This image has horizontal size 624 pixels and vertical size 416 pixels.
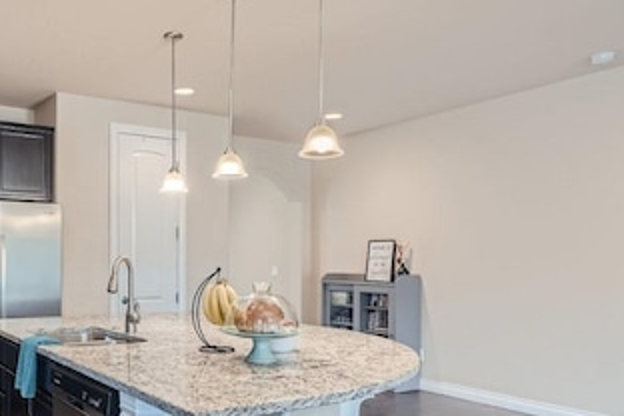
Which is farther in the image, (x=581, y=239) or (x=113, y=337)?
(x=581, y=239)

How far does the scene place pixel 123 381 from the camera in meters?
1.50

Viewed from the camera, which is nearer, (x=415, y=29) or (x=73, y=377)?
(x=73, y=377)

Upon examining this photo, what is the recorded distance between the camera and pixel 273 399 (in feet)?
4.53

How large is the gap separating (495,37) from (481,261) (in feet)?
7.14

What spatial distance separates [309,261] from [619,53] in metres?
3.75

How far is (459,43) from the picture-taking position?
4211 mm

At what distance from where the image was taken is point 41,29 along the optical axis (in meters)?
3.42

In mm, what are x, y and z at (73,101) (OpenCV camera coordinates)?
(-2040, -915, 4737)

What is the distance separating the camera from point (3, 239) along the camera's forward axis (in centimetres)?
412

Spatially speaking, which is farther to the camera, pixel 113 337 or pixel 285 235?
pixel 285 235

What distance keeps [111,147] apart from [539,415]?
13.8 ft

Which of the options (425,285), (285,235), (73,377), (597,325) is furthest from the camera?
(285,235)

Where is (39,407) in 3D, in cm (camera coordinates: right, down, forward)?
(-117, 85, 222)

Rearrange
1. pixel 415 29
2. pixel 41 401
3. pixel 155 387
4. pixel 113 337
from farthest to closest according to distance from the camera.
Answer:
pixel 415 29, pixel 113 337, pixel 41 401, pixel 155 387

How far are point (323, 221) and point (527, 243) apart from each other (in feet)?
8.09

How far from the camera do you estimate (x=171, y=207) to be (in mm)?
5271

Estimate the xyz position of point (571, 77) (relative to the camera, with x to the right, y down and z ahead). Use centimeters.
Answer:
(189, -96, 511)

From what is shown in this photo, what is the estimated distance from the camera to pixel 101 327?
9.50ft

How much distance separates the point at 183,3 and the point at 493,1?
5.56ft

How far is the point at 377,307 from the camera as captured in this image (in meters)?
6.01

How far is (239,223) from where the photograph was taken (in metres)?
6.71

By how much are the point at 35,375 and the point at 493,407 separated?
4.24m
